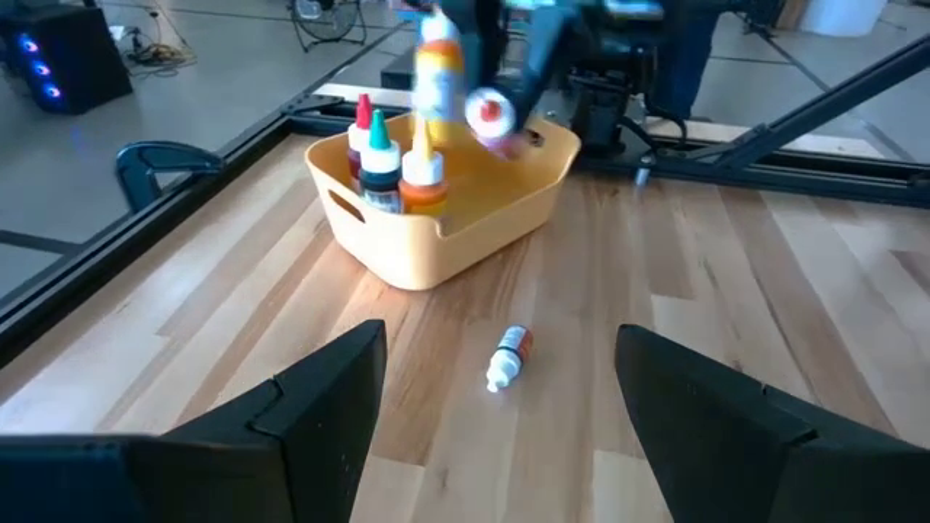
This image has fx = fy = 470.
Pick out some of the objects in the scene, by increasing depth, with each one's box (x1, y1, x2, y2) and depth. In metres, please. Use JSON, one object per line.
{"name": "orange glue bottle", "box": [400, 116, 448, 219], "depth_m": 0.342}
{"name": "black clamp", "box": [116, 141, 225, 212], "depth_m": 0.443}
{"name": "yellow plastic basket", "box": [307, 115, 580, 291], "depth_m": 0.444}

